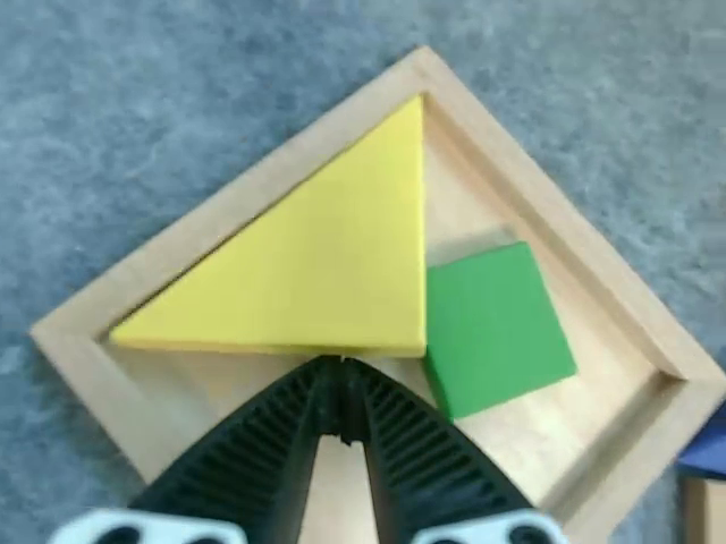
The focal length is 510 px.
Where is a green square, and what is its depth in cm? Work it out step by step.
Pixel: (497, 342)
Edge pixels: (459, 261), (511, 397)
Size in pixels = sqrt((511 - 459)^2 + (397 - 261)^2) = 146 px
True size: about 3.4 cm
Distance from the camera = focal length * true size / size in pixels = 510 * 3.4 / 146 = 11.9 cm
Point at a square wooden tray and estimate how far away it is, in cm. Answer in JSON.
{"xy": [583, 442], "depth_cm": 13.1}
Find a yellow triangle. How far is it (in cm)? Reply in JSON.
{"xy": [321, 277], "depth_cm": 11.4}
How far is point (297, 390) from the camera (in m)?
0.10
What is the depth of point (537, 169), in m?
0.14
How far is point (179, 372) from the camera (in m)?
0.12
